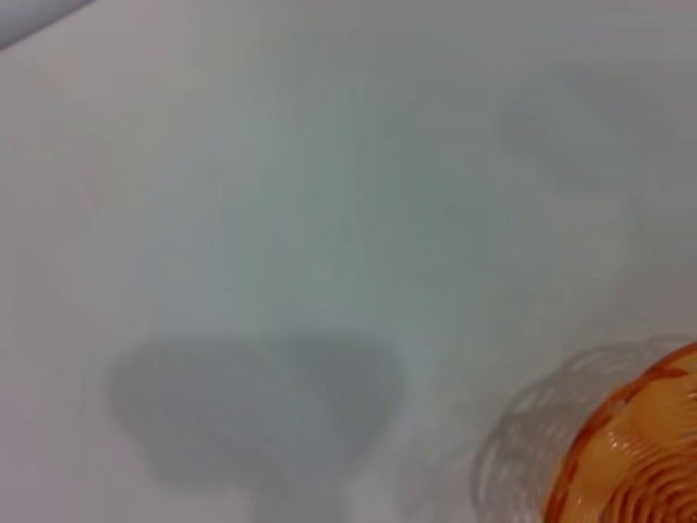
Query: When you look at this picture and think about how far things are from the camera, which would you say is nearer, pixel (431, 308) or pixel (589, 27)?
Result: pixel (431, 308)
Query: how far away is pixel (373, 166) from pixel (382, 401)
Result: 9.7 centimeters
Query: camera to pixel (373, 166) distance pls
Result: 27.6 centimeters
Query: Depth reading at pixel (382, 401)?
Result: 24.2 centimeters
Query: Distance from camera to pixel (389, 34) minus distance to pixel (394, 417): what is it?
Result: 5.9 centimeters
